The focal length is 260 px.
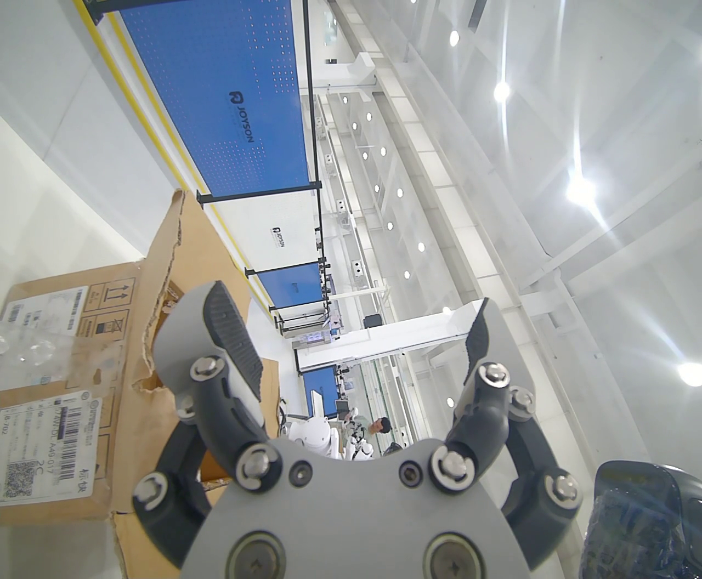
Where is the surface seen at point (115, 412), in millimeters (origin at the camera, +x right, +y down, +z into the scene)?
(-200, 101, 203)

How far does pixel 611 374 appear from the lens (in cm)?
379.5

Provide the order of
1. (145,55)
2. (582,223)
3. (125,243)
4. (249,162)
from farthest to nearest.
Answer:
(582,223), (249,162), (145,55), (125,243)

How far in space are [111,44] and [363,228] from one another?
6.98 metres

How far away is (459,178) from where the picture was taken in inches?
236.21

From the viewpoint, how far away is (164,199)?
5.955ft

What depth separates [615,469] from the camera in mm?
371

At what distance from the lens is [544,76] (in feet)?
12.35

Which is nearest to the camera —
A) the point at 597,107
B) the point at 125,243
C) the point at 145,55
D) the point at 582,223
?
the point at 125,243

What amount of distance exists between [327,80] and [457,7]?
3418mm

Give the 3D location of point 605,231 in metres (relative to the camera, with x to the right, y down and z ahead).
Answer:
(3.525, -0.834, 3.524)

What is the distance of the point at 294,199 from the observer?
268.1cm

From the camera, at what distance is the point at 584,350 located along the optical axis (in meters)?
4.17

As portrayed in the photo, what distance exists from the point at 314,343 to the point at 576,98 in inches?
247.31

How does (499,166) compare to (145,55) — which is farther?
(499,166)

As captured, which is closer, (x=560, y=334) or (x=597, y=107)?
(x=597, y=107)

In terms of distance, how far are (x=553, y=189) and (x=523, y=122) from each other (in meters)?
1.31

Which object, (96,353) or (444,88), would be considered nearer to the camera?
(96,353)

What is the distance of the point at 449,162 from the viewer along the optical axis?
6133mm

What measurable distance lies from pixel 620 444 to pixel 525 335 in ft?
7.14

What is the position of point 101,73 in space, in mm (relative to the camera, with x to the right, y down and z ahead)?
(-1393, -1172, 1265)

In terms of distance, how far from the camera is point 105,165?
1.25 m

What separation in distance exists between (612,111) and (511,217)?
7.068 feet
